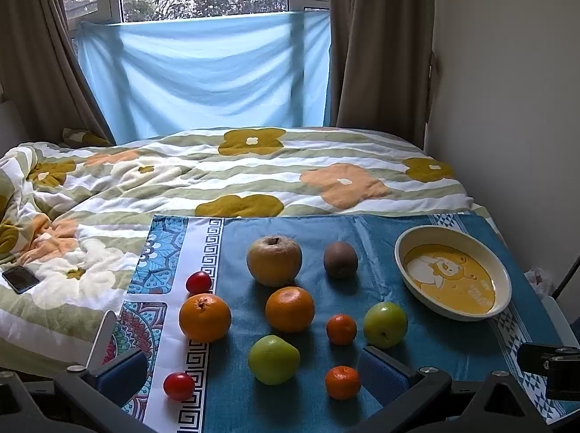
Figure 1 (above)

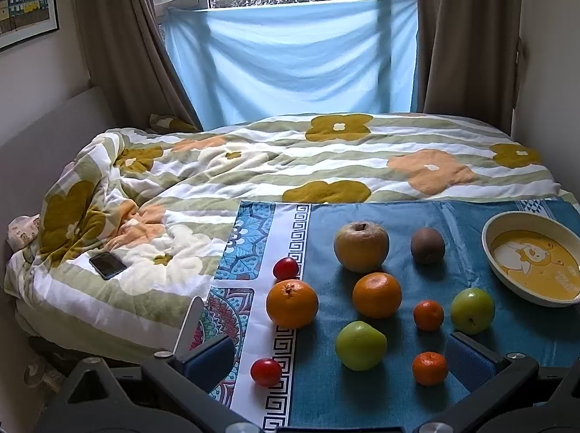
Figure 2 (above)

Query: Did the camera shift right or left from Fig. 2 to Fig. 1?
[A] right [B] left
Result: A
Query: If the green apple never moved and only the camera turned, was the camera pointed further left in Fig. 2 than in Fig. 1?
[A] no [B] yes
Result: B
